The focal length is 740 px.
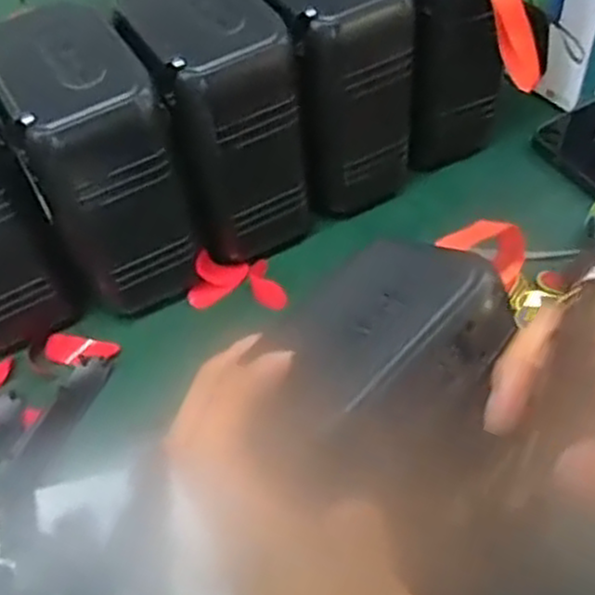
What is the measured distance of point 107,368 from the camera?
1.472 ft

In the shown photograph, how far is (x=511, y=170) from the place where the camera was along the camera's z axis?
0.534 metres

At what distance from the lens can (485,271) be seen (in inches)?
11.21

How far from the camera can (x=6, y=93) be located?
14.93 inches

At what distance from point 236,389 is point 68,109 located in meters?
0.186

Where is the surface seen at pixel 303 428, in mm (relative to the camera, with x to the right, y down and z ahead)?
(2, 46, 260)

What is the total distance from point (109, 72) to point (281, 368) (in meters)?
0.206

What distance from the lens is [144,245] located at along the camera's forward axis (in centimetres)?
44.4

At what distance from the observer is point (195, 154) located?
16.77 inches

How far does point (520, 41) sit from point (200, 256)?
23.4cm

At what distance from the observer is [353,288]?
0.961ft

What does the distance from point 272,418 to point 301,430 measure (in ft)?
0.036

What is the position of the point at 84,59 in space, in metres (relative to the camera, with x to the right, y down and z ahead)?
(-0.110, -0.122, 0.389)

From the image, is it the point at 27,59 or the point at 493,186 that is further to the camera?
the point at 493,186

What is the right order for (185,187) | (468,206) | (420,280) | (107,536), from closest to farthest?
(420,280)
(107,536)
(185,187)
(468,206)

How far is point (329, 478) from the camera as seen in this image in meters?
0.257

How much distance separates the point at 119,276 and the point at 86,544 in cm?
15.1

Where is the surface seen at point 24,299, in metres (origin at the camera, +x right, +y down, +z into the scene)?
(-0.161, 0.001, 0.444)

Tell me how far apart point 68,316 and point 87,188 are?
0.106 m

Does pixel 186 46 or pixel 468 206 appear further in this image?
pixel 468 206

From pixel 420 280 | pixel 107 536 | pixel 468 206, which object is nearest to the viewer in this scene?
pixel 420 280

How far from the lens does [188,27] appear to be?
1.338 ft

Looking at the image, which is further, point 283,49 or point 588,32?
point 588,32
